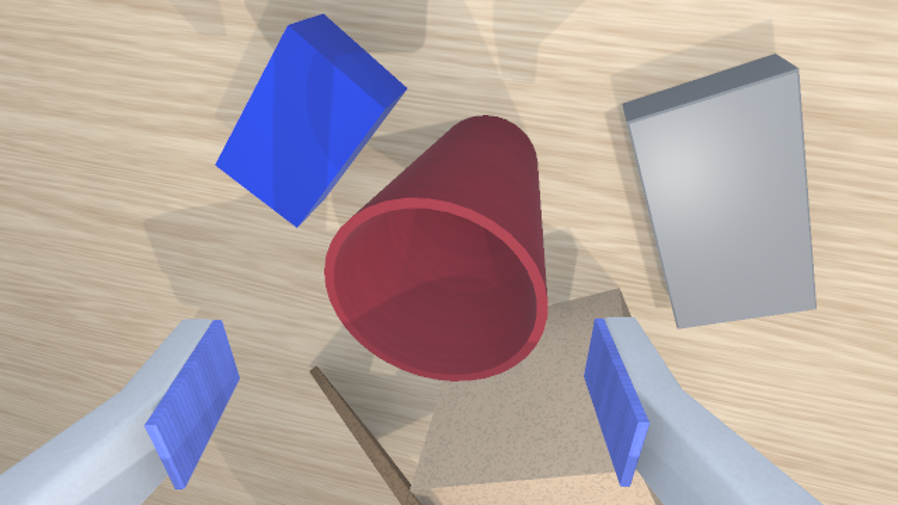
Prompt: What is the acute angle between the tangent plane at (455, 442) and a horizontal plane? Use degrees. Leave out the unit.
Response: 90

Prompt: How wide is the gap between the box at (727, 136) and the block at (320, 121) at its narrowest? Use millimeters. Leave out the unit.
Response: 91

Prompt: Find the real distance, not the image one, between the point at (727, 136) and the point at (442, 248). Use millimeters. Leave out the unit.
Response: 114

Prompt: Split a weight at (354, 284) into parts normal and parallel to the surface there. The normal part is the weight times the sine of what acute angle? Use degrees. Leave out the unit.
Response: 6

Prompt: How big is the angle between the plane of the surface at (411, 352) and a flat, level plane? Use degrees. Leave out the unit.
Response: 84

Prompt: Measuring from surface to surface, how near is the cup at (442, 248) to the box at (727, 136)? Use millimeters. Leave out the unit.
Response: 37

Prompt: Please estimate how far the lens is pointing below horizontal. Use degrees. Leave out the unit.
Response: 54

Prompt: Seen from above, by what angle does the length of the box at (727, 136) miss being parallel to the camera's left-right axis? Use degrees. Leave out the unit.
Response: 67

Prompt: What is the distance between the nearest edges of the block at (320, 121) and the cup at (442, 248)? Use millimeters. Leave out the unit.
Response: 22

